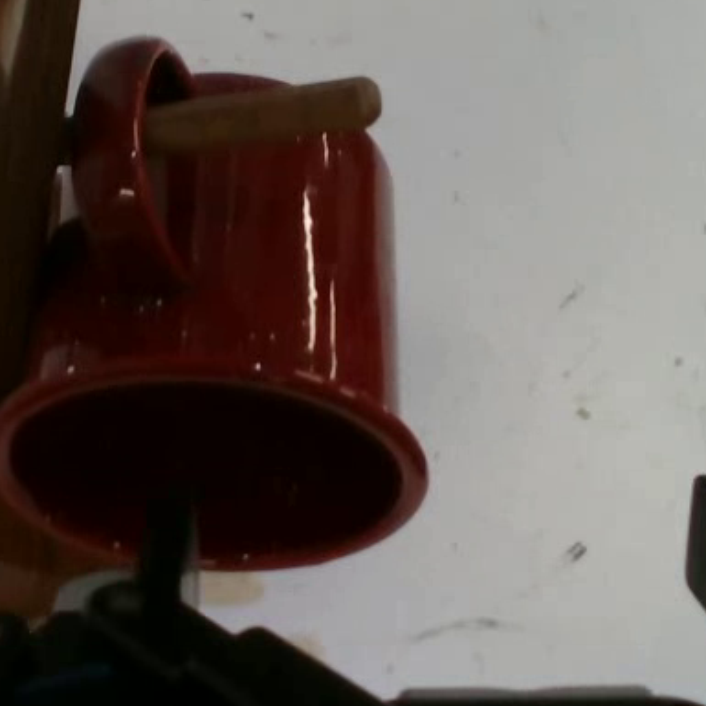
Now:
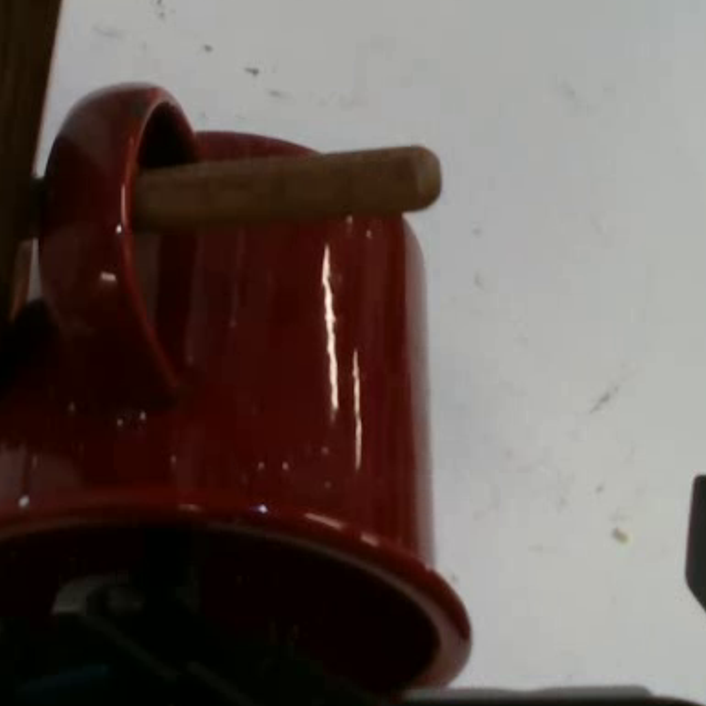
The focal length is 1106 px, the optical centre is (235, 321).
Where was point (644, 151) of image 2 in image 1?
[609, 72]
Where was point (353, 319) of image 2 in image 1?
[327, 223]
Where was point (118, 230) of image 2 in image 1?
[133, 154]
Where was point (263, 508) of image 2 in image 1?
[257, 367]
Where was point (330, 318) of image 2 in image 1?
[308, 221]
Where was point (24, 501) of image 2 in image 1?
[72, 370]
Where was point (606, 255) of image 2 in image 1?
[573, 169]
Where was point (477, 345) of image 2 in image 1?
[456, 254]
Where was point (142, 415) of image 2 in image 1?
[158, 302]
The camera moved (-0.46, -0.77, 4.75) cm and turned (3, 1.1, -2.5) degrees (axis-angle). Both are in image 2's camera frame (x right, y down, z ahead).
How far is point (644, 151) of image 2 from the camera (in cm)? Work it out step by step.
In image 1: (609, 72)
Lens distortion: small
Without the rotation = (609, 72) rotated by (-3, -1.1, 2.5) degrees = (591, 149)
Parallax in x = 591 − 644 = -53 px
Pixels from centre = 591 − 235 = 356 px
Depth = (focal length × move right − pixels from centre × move ahead) ÷ parallax = (1106 × (-0.46) − 356 × 4.75) ÷ (-53) = (-508.76 − 1691) ÷ (-53) = -2199.76 ÷ (-53) = 41.5 cm
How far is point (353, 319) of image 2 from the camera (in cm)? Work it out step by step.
In image 1: (327, 223)
Lens distortion: small
Without the rotation = (327, 223) rotated by (-3, -1.1, 2.5) degrees = (308, 285)
Parallax in x = 308 − 353 = -45 px
Pixels from centre = 308 − 235 = 73 px
Depth = (focal length × move right − pixels from centre × move ahead) ÷ parallax = (1106 × (-0.46) − 73 × 4.75) ÷ (-45) = (-508.76 − 346.75) ÷ (-45) = -855.51 ÷ (-45) = 19.0 cm
